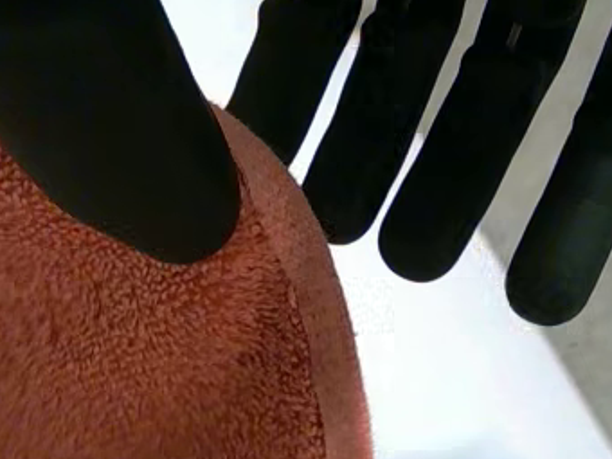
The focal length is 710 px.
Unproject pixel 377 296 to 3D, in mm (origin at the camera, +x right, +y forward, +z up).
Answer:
(46, 451, -43)

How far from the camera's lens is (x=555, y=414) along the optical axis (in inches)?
21.42

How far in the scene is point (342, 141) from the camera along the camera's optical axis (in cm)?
13.9

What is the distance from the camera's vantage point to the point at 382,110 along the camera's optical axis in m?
0.137

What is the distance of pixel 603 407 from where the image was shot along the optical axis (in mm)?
602

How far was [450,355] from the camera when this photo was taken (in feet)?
1.552

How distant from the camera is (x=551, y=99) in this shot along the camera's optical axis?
0.613 metres

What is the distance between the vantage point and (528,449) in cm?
47.1

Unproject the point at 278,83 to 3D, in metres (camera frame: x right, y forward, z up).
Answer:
(-0.005, 0.136, 0.027)

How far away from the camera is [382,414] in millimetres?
371

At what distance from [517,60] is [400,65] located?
2.1 cm

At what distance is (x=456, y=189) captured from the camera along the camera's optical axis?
0.428 ft

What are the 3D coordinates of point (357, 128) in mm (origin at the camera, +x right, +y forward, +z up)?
(10, 138, 19)

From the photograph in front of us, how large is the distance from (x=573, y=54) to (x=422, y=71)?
0.516 m
